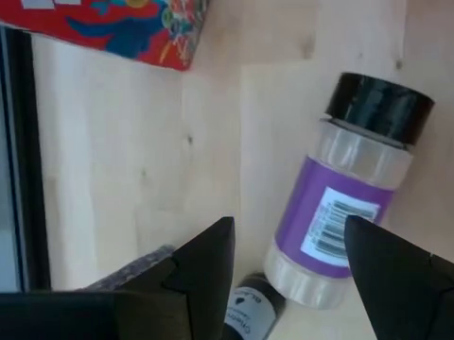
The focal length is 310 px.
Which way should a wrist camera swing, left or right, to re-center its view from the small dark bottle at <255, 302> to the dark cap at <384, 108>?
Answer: right
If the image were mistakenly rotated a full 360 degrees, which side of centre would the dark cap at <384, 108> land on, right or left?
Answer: right
